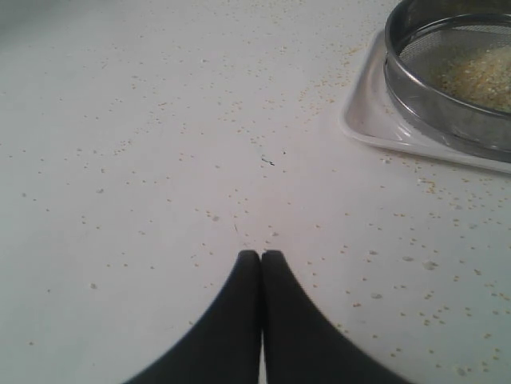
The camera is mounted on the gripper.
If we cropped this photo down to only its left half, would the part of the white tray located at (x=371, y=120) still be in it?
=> no
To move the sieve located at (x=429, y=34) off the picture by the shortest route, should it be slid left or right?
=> right
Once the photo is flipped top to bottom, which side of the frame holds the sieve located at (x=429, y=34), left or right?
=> right
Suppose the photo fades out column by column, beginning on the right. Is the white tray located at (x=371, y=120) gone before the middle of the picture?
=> yes
